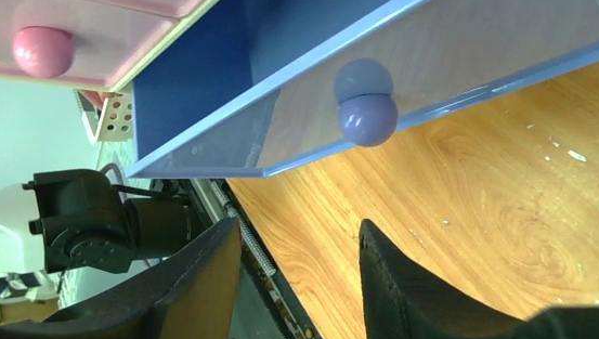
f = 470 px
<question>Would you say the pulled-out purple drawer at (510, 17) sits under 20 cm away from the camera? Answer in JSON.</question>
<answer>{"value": true}</answer>
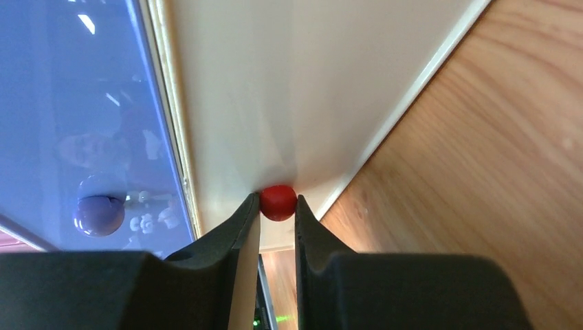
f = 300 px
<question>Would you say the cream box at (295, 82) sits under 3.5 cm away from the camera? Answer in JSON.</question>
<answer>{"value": false}</answer>
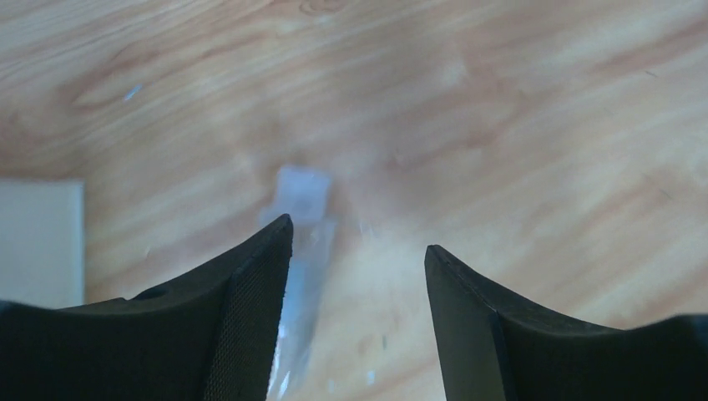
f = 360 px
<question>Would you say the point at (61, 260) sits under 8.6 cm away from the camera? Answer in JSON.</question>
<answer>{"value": false}</answer>
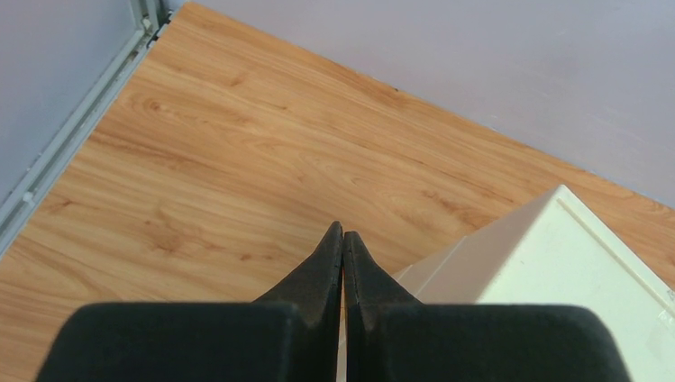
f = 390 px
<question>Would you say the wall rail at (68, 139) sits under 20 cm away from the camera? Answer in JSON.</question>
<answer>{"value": false}</answer>
